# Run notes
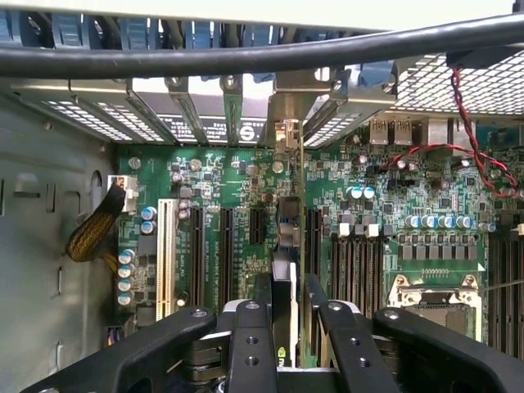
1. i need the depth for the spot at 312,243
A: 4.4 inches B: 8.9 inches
B: 8.9 inches
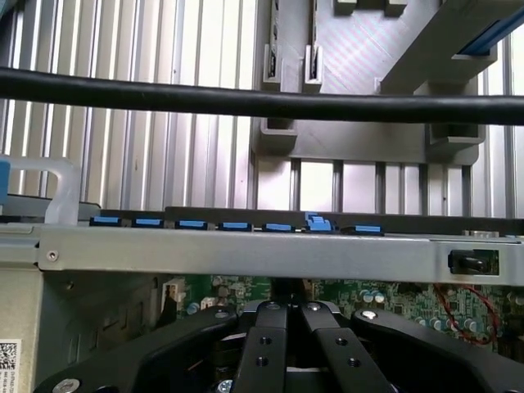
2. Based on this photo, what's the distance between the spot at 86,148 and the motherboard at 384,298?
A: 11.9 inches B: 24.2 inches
A: 11.9 inches
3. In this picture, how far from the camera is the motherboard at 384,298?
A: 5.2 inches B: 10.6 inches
B: 10.6 inches
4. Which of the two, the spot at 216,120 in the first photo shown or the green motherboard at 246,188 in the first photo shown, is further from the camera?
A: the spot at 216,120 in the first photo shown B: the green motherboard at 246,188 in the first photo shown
B: the green motherboard at 246,188 in the first photo shown
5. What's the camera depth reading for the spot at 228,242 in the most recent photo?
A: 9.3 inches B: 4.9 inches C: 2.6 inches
B: 4.9 inches
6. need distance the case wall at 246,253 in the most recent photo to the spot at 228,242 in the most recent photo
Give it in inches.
0.3 inches
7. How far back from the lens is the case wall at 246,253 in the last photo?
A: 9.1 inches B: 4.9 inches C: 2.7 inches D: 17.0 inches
B: 4.9 inches
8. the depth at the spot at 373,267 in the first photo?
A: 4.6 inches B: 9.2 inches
B: 9.2 inches
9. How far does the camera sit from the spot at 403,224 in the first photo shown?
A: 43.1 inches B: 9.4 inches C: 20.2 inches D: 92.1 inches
B: 9.4 inches
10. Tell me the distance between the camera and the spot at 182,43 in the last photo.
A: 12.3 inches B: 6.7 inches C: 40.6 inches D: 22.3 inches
A: 12.3 inches
